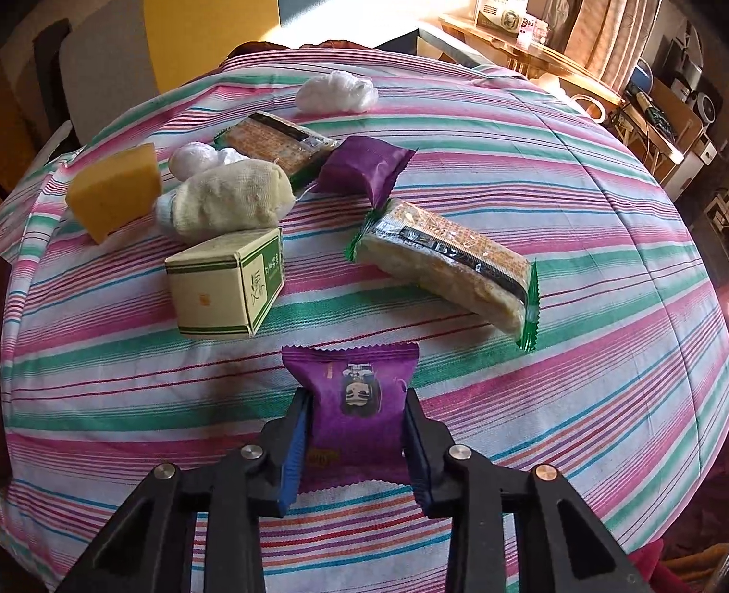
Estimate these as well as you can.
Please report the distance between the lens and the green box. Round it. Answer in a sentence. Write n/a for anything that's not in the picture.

The green box sits about 3 inches away.

